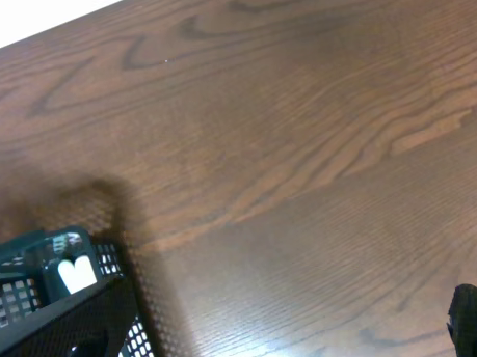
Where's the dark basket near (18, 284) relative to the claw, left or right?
Left
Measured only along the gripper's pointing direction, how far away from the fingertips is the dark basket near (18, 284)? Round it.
22 cm
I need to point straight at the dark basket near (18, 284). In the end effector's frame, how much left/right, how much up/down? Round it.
31 cm to the left, 19 cm down
